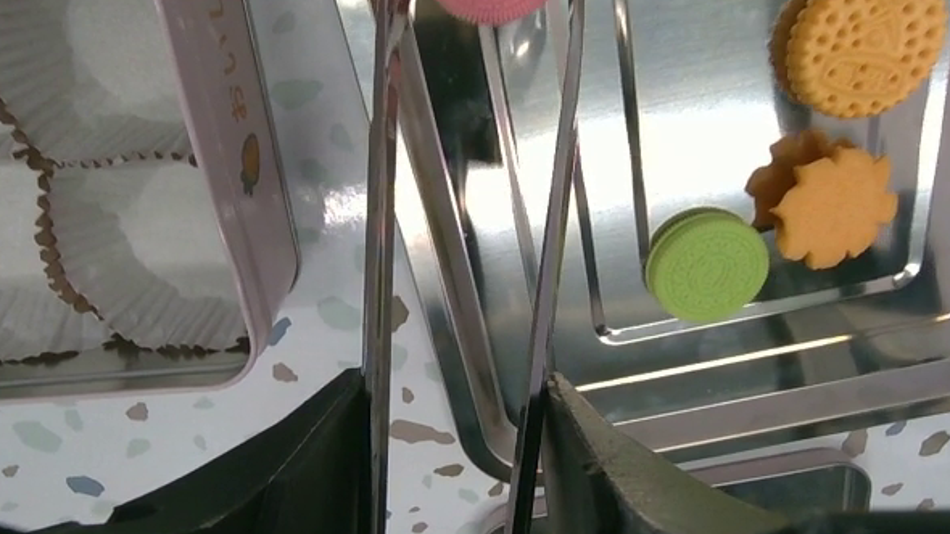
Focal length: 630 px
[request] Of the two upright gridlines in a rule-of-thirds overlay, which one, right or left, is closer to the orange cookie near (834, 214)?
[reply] right
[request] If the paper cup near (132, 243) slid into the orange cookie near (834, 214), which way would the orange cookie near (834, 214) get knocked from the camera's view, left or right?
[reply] right
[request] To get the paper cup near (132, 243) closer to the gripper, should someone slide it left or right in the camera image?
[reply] right
